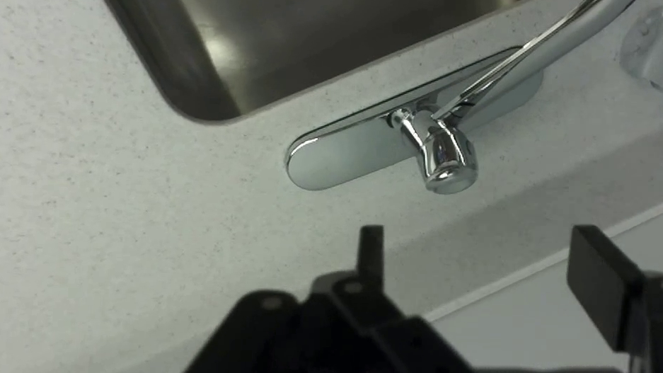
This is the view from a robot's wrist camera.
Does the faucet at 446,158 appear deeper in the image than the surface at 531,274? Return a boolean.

false

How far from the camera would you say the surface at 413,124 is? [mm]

449 millimeters

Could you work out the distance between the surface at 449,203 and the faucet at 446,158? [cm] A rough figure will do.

16 centimeters

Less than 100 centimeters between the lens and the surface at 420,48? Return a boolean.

true

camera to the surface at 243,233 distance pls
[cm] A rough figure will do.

50 centimeters

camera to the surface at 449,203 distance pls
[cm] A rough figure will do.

54 centimeters

